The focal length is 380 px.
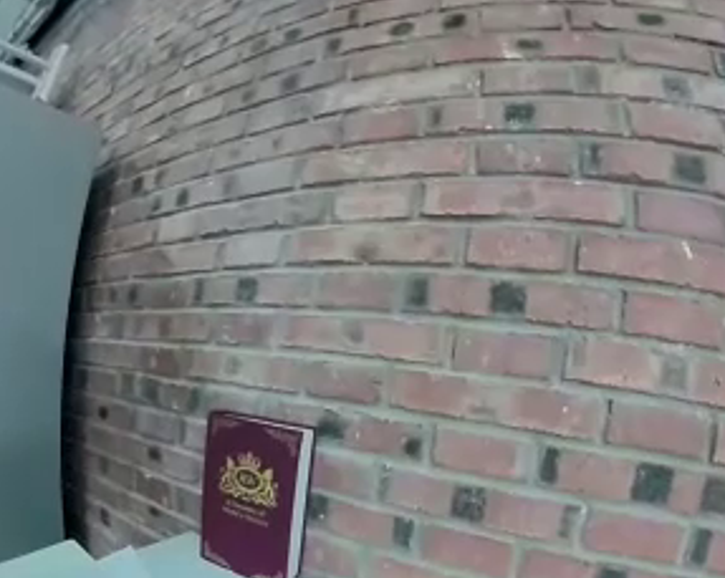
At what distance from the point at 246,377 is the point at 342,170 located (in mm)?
314

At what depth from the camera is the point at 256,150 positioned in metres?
0.617

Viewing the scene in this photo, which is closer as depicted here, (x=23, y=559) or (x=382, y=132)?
(x=23, y=559)

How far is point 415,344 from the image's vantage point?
435 millimetres

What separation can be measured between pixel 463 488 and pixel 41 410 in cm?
77.0

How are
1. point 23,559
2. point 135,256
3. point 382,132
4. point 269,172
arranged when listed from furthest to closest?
point 135,256
point 269,172
point 382,132
point 23,559

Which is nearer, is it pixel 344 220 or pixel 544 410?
pixel 544 410

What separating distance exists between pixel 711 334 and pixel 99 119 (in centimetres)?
128.6

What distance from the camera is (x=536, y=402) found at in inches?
14.36

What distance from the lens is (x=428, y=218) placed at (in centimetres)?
47.1

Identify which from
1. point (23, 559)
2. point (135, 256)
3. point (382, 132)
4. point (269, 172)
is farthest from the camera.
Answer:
point (135, 256)

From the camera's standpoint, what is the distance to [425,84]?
0.521 m

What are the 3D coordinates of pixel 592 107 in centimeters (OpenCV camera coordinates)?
(26.2, -22.9, 42.5)

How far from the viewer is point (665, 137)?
0.383m

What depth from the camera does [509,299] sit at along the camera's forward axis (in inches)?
16.03

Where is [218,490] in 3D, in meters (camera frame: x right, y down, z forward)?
(-0.196, 0.257, 0.436)

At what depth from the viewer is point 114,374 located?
659 mm

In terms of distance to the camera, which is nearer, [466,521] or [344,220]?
[466,521]

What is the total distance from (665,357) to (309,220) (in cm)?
45.4

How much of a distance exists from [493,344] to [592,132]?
0.899 feet

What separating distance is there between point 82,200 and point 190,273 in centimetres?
33.8

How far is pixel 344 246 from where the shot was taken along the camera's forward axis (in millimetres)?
505

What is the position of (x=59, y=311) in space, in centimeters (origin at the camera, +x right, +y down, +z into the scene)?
(-58.8, 0.4, 64.7)
